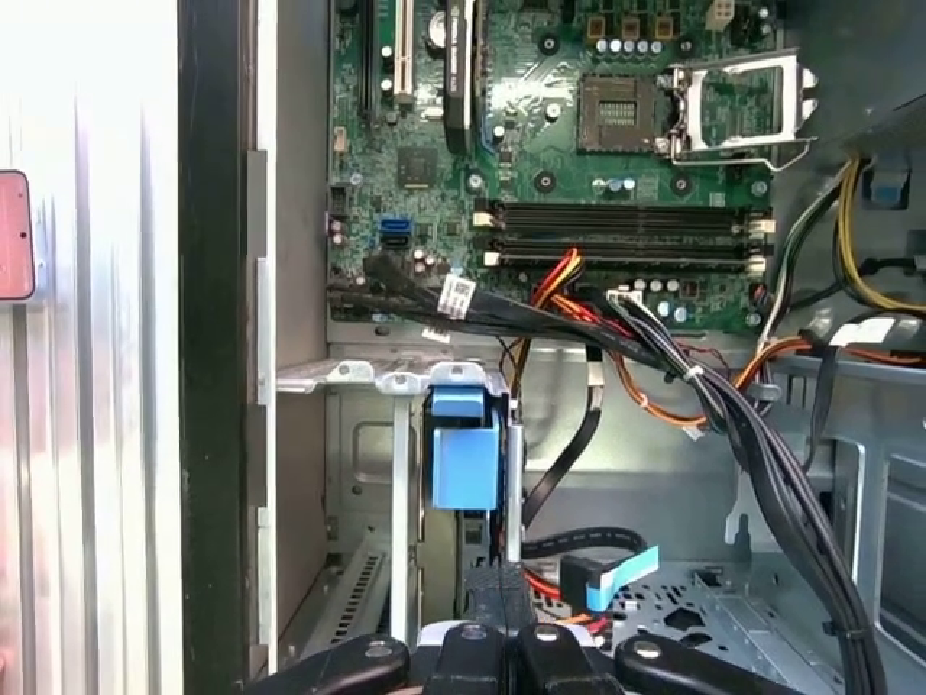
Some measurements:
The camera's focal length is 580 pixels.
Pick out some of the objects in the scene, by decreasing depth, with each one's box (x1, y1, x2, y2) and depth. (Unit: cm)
1. green motherboard: [328, 0, 777, 332]; 31.6 cm
2. black RAM slot: [495, 203, 747, 237]; 31.0 cm
3. metal CPU socket bracket: [668, 51, 817, 172]; 31.0 cm
4. black RAM slot: [357, 0, 378, 125]; 30.7 cm
5. black RAM slot: [489, 240, 752, 274]; 30.7 cm
6. black connector with blue tab: [430, 385, 504, 511]; 18.7 cm
7. black connector with blue tab: [560, 546, 660, 614]; 16.2 cm

